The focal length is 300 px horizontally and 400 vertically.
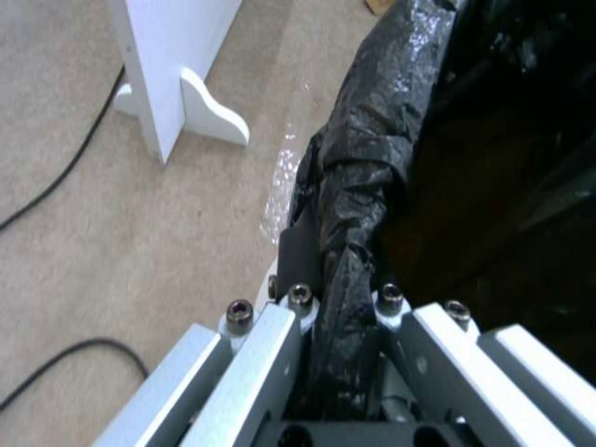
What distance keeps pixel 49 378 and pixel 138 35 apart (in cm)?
39.0

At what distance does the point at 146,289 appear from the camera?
0.510 metres

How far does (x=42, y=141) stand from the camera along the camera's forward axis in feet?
1.960

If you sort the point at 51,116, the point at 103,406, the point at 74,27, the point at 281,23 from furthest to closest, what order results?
the point at 281,23 → the point at 74,27 → the point at 51,116 → the point at 103,406

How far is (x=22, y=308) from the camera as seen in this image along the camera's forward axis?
46.4cm

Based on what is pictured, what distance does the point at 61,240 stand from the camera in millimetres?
519

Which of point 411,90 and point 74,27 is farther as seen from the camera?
point 74,27

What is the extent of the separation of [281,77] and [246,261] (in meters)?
0.423

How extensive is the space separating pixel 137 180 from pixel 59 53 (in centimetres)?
36.1

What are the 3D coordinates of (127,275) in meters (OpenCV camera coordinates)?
(-0.290, 0.067, 0.515)

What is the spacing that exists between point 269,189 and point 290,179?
0.052 m

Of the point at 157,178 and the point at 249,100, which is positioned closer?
the point at 157,178

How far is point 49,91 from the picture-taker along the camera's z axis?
0.655 metres

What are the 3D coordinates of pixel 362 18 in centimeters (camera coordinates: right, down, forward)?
(21.3, -50.8, 100.3)

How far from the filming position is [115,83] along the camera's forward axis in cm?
69.5

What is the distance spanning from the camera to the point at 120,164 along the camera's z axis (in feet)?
1.979

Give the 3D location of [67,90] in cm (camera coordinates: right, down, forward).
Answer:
(-50.9, -22.0, 66.6)

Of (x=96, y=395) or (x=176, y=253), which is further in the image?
(x=176, y=253)

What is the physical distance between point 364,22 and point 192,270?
0.824 meters

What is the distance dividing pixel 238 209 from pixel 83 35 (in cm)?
54.9

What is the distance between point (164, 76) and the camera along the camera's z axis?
0.523 m

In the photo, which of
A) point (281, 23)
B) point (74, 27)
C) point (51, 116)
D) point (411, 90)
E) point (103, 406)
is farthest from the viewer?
point (281, 23)

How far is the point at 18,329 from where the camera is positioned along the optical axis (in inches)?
17.77
